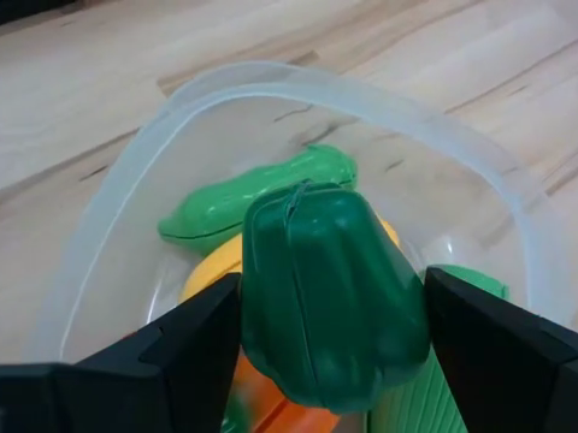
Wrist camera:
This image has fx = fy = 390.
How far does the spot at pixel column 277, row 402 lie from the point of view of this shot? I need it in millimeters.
119 millimeters
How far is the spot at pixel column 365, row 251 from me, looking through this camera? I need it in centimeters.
8 centimeters
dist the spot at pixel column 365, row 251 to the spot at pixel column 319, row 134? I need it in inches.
6 inches
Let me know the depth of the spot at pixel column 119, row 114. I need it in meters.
0.20 meters
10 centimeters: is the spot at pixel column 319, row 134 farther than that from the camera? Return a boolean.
True
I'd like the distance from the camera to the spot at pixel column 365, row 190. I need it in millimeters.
203 millimeters
